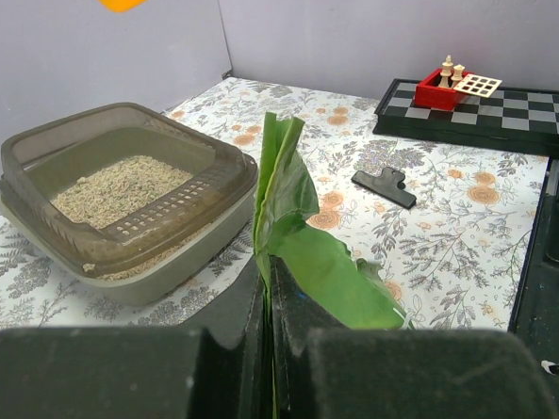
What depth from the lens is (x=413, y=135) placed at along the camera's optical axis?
2.061ft

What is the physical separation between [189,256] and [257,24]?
2.208 ft

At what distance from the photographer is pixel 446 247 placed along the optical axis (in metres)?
0.44

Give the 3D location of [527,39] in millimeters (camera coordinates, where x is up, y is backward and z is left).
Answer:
(281, -617, -409)

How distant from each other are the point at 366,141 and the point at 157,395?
2.123 ft

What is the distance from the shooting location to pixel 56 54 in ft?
2.08

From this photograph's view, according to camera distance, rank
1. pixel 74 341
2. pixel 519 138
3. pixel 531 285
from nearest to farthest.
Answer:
pixel 74 341, pixel 531 285, pixel 519 138

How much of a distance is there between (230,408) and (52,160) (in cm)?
64.8

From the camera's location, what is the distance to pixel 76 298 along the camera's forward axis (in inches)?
17.16

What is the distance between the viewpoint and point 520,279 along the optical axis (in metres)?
0.40

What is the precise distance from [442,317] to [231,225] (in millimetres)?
255

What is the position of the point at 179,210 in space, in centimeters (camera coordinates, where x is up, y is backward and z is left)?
(-0.1, -41.2, 11.2)

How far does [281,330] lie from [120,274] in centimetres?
33.4

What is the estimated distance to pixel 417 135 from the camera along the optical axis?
2.050 ft

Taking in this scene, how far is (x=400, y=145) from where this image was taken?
62.4 centimetres

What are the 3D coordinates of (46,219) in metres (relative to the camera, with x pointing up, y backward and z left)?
(-0.012, -0.416, 0.267)

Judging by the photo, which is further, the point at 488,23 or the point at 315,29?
the point at 315,29

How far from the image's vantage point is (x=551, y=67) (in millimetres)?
624

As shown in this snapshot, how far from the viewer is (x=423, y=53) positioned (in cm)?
71.0

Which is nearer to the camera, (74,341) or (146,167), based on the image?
(74,341)

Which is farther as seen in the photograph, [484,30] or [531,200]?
[484,30]

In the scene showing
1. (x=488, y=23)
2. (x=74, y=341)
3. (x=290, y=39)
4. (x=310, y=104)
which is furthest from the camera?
(x=290, y=39)

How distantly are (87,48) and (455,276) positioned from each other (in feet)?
2.35
